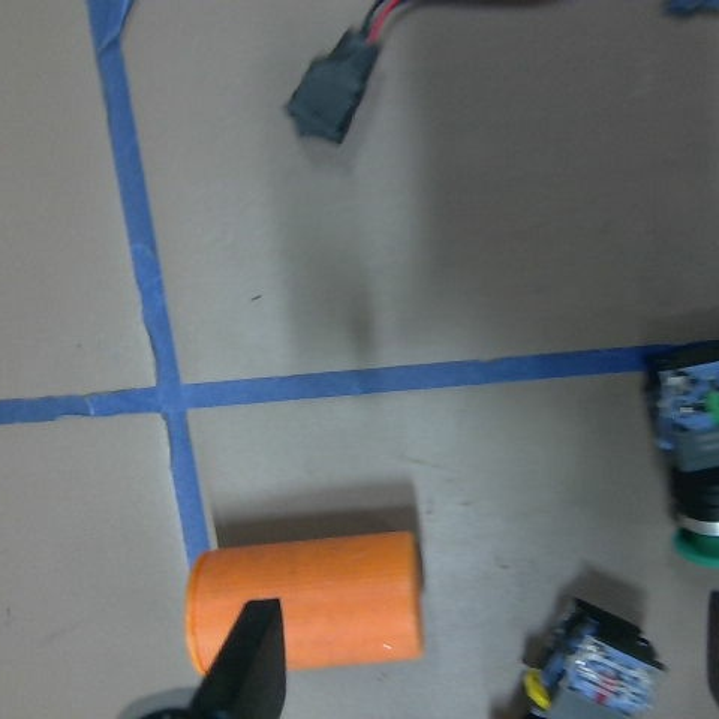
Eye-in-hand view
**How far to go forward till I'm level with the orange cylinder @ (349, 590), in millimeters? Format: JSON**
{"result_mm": 81}

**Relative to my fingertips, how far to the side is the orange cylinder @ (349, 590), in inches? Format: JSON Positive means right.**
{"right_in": -1.7}

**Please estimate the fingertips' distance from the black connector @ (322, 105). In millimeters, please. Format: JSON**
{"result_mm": 170}

